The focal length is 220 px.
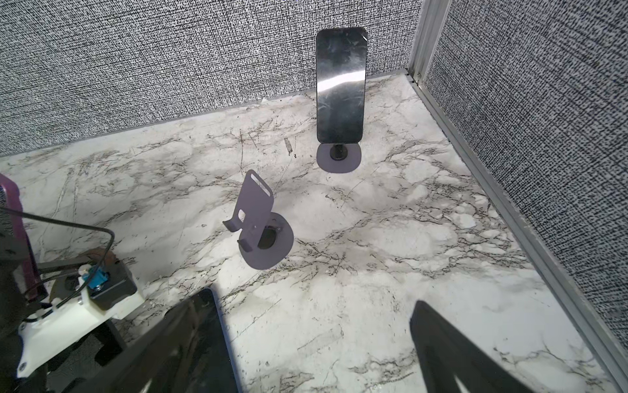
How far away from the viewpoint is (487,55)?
0.377 m

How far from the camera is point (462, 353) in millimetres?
65

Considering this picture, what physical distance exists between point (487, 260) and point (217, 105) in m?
0.586

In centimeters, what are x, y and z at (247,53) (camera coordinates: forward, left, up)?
(46.2, 12.3, 26.9)

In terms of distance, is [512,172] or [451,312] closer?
[451,312]

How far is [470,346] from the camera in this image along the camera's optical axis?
67 mm

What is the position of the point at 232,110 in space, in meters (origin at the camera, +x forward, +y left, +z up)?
(0.536, 0.179, 0.182)

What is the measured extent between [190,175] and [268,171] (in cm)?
16.3

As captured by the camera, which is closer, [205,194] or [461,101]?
[205,194]

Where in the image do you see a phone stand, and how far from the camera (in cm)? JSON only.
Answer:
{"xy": [338, 158], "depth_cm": 40.9}

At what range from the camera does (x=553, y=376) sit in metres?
0.229

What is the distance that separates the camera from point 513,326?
25.4 centimetres

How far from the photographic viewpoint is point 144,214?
405mm

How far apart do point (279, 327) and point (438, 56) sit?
592 millimetres

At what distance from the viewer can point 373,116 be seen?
1.526 feet

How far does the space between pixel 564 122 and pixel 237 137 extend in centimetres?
53.0

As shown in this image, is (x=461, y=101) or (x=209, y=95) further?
(x=209, y=95)

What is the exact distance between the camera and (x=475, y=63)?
1.319 feet
